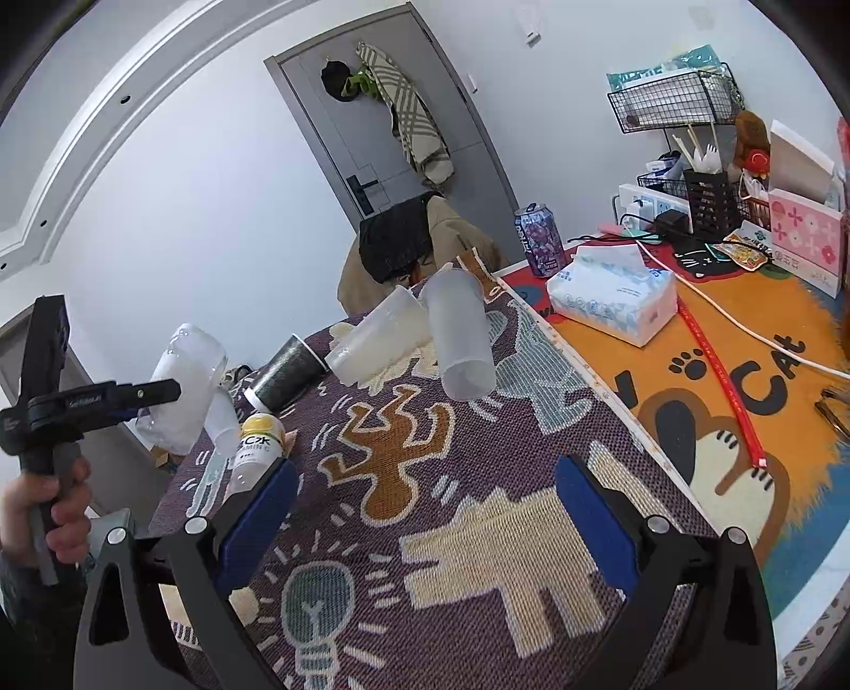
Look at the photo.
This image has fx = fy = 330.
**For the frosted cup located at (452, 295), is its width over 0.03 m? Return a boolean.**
True

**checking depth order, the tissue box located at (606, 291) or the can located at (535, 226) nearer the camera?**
The tissue box.

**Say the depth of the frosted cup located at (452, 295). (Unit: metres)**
~0.404 m.

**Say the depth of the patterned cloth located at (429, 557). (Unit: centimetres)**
~21.2 cm.

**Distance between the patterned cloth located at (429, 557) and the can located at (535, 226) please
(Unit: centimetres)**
~45.3 cm.

